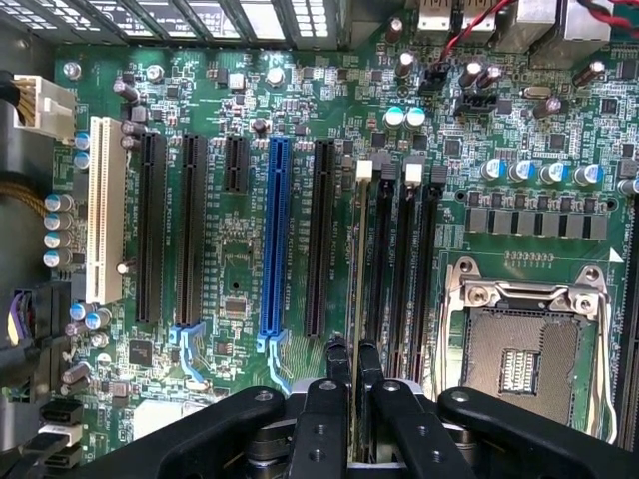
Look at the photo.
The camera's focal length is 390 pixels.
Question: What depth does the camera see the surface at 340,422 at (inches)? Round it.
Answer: From the lens, the surface at 340,422 is about 4 inches away.

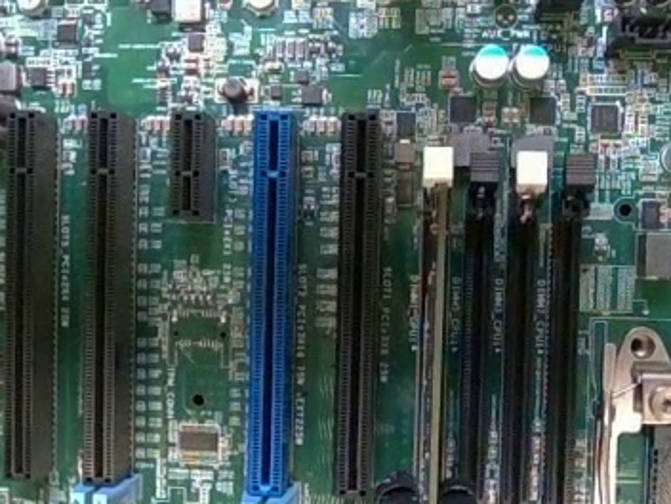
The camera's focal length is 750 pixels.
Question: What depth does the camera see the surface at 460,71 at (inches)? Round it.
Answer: From the lens, the surface at 460,71 is about 7 inches away.

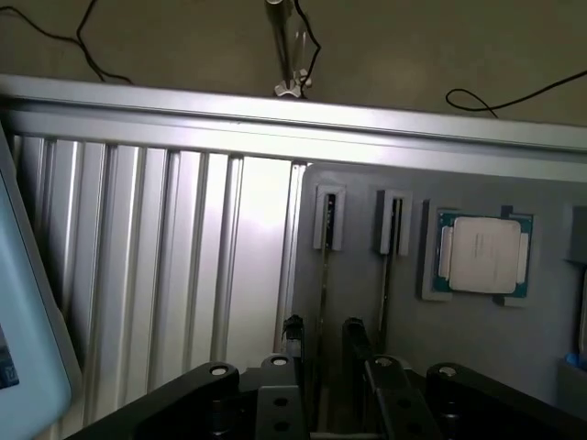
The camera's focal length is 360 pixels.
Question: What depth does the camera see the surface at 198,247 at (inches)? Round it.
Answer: From the lens, the surface at 198,247 is about 9 inches away.

